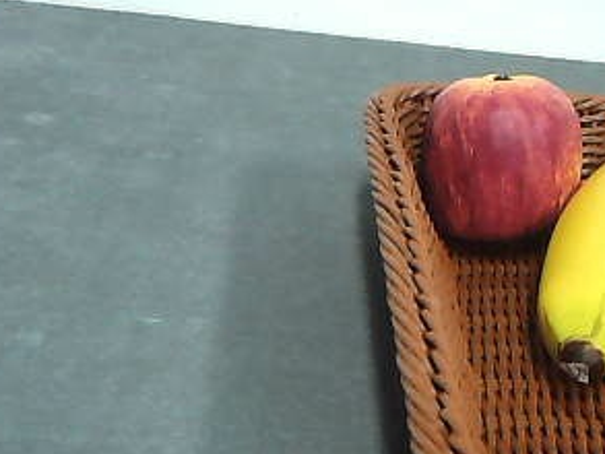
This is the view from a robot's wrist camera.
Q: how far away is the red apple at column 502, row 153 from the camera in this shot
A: 14.9in.
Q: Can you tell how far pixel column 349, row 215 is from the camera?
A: 17.9in.
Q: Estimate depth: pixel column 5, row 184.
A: 18.1in.
